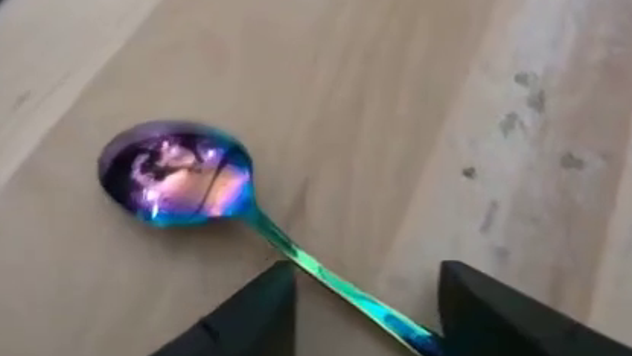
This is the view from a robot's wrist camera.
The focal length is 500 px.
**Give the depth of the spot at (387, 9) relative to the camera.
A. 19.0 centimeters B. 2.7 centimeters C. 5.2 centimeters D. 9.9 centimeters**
D. 9.9 centimeters

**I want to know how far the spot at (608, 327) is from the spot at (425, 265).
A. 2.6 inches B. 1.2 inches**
B. 1.2 inches

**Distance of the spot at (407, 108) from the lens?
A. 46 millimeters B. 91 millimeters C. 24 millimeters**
B. 91 millimeters

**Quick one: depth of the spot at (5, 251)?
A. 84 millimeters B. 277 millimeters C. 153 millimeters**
A. 84 millimeters

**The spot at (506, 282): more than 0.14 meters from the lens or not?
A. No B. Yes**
A. No

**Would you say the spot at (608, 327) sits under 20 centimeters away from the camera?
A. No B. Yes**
B. Yes

